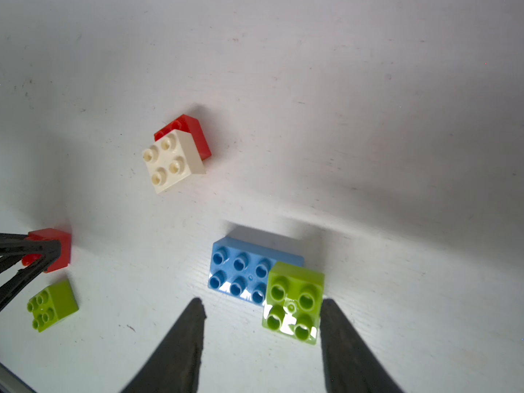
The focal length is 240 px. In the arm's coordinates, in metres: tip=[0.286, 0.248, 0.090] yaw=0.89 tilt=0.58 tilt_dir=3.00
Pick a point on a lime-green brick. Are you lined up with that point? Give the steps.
Lime-green brick: at (296, 284)
Going straight down, the gripper lands at: (285, 268)
Offset right in the picture ≈ 0.008 m
Offset up in the picture ≈ -0.007 m
Picture right, in the arm's axes = (cos(yaw), sin(yaw)) = (cos(0.89), sin(0.89)) = (0.629, 0.777)
Picture up, in the arm's axes = (-sin(yaw), cos(yaw)) = (-0.777, 0.629)
Move = offset right × picture right + offset up × picture up = 0.008 × (0.629, 0.777) + (-0.007) × (-0.777, 0.629) = (0.010, 0.002) m
Target = tip + move = (0.286, 0.248) + (0.010, 0.002) = (0.296, 0.250) m
Length of the move = √(0.010² + 0.002²) = 0.010 m
Lined up (within 0.02 m)? 0.010 < 0.02, so yes
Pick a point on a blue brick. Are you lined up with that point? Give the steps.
Blue brick: at (242, 261)
Going straight down, the gripper lands at: (285, 268)
Offset right in the picture ≈ -0.030 m
Offset up in the picture ≈ -0.003 m
Picture right, in the arm's axes = (cos(yaw), sin(yaw)) = (cos(0.89), sin(0.89)) = (0.629, 0.777)
Picture up, in the arm's axes = (-sin(yaw), cos(yaw)) = (-0.777, 0.629)
Move = offset right × picture right + offset up × picture up = -0.030 × (0.629, 0.777) + (-0.003) × (-0.777, 0.629) = (-0.017, -0.025) m
Target = tip + move = (0.286, 0.248) + (-0.017, -0.025) = (0.269, 0.223) m
Length of the move = √((-0.017)² + (-0.025)²) = 0.030 m
Lined up (within 0.02 m)? 0.030 ≥ 0.02, so no
